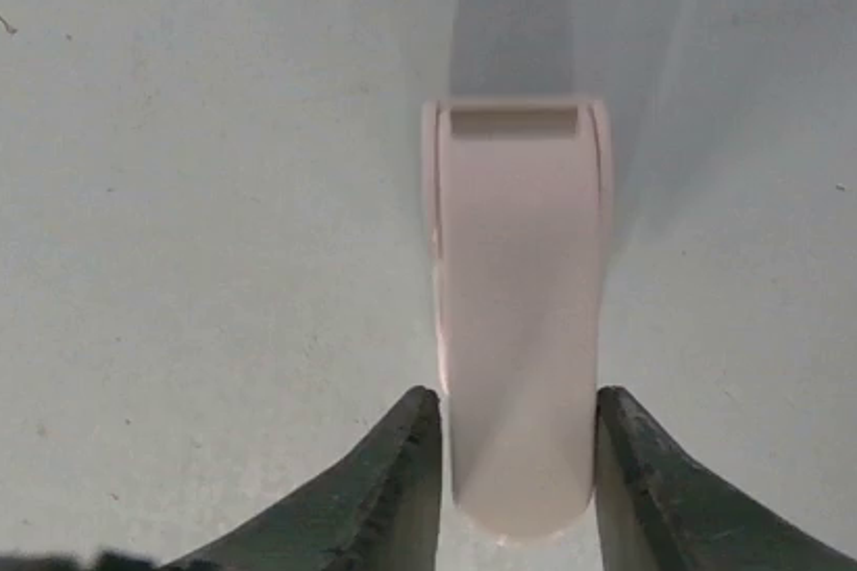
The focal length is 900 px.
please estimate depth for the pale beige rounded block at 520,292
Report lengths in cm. 12.6
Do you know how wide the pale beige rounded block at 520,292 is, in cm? 2.3
